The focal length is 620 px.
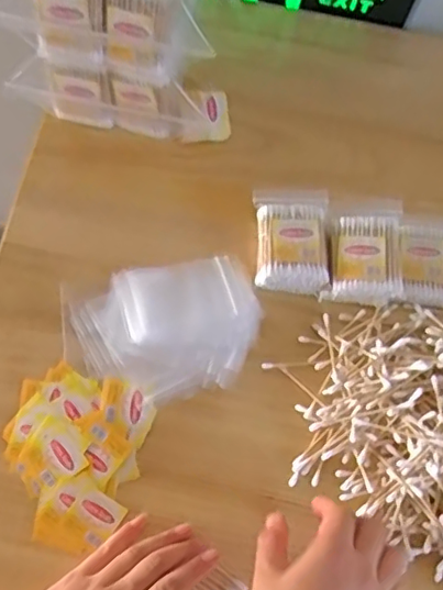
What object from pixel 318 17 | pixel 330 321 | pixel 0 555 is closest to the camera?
pixel 0 555

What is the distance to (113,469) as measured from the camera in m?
0.474

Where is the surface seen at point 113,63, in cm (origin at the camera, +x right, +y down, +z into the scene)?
(-9.3, -18.6, 57.3)

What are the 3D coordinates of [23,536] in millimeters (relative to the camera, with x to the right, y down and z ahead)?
(-153, 185, 443)

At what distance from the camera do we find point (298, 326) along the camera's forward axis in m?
0.554

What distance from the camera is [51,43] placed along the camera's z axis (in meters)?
0.559

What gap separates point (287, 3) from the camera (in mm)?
743

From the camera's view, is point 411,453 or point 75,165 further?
point 75,165

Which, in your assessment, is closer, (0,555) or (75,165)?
(0,555)

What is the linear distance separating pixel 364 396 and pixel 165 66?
1.040 feet

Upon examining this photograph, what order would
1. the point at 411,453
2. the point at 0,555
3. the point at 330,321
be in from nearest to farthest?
the point at 0,555, the point at 411,453, the point at 330,321

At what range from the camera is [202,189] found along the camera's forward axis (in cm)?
61.4

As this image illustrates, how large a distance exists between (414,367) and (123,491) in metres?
0.254

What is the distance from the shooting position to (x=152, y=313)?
1.769ft

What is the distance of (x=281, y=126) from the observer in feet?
2.180

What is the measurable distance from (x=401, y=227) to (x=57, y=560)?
1.365 feet

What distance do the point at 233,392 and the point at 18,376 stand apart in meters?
0.182

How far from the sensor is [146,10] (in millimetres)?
529

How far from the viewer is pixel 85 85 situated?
0.598m

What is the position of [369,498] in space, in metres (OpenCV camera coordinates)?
(0.117, 0.161, 0.477)

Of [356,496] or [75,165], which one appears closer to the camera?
[356,496]

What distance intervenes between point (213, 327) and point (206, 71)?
302 mm

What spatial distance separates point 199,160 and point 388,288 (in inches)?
8.49
